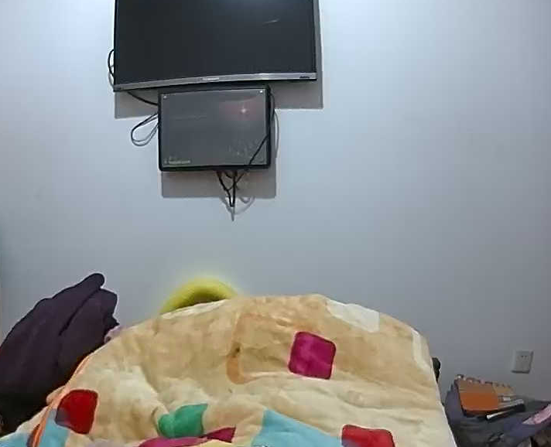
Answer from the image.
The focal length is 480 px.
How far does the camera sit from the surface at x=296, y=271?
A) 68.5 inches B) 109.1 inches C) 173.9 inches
A)
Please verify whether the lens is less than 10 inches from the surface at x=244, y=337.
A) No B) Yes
A)
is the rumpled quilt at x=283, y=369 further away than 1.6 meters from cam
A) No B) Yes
A)
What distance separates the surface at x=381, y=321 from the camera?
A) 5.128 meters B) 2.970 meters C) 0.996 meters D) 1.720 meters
C)
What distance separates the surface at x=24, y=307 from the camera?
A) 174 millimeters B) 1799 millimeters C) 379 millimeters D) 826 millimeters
B)
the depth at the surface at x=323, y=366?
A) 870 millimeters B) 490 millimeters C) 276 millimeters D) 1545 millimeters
A)
